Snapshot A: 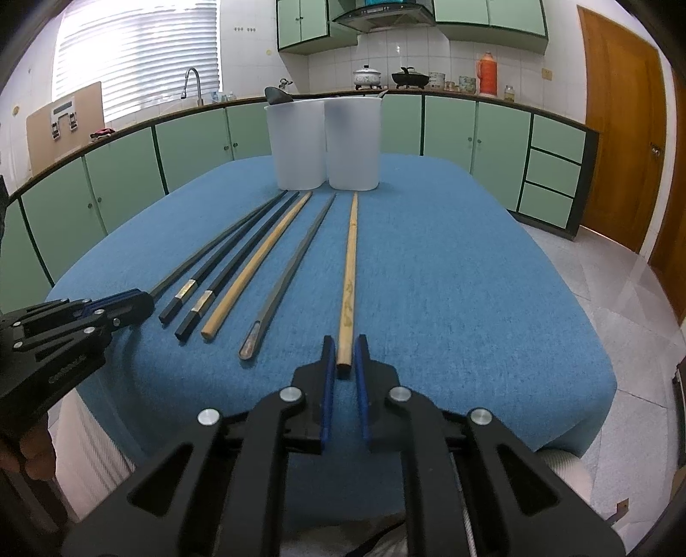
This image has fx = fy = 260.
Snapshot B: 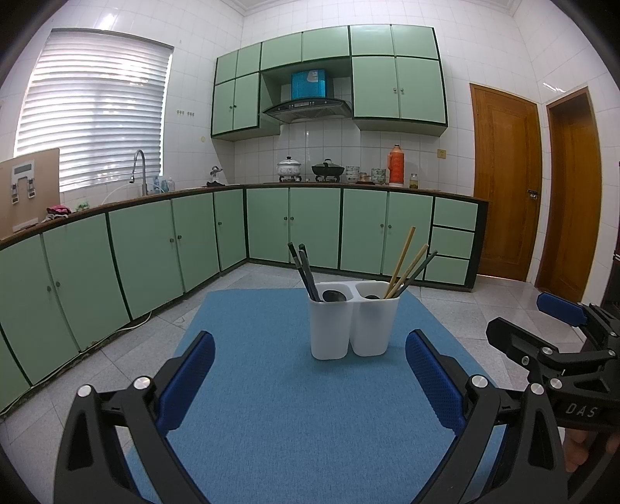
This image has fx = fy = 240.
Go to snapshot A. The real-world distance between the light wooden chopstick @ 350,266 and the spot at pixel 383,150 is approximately 187 centimetres.
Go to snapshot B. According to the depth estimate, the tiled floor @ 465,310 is 144 centimetres from the camera.
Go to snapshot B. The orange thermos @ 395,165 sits 162 centimetres from the camera.
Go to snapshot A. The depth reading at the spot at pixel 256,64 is 167 centimetres.
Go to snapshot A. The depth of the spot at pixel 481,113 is 121 centimetres.
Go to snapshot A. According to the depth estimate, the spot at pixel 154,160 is 104 centimetres from the camera.
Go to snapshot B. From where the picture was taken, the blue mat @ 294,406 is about 29 centimetres away.
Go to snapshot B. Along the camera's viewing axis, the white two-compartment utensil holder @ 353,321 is 38 centimetres out.
